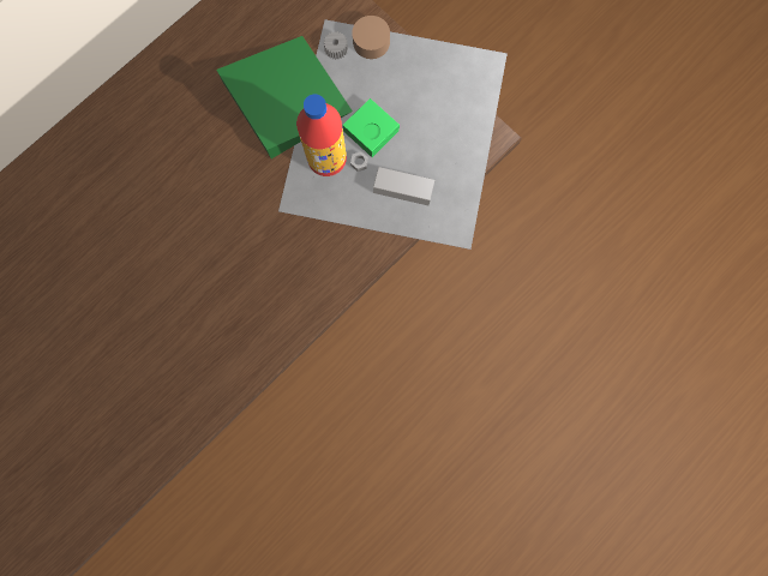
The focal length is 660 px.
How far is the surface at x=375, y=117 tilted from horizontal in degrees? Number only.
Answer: 1
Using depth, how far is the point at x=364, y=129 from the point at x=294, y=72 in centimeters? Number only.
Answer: 15
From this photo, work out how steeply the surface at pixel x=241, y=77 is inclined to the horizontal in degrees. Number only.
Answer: 14
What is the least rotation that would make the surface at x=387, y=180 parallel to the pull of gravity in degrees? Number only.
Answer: 90
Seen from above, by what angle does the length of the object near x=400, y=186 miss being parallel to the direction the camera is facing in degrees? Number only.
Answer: 76
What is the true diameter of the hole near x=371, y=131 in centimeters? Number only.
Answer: 3
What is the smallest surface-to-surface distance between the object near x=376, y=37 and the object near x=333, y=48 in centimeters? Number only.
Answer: 1
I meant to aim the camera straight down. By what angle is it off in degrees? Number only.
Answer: 10
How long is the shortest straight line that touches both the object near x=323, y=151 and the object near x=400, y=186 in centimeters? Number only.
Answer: 6
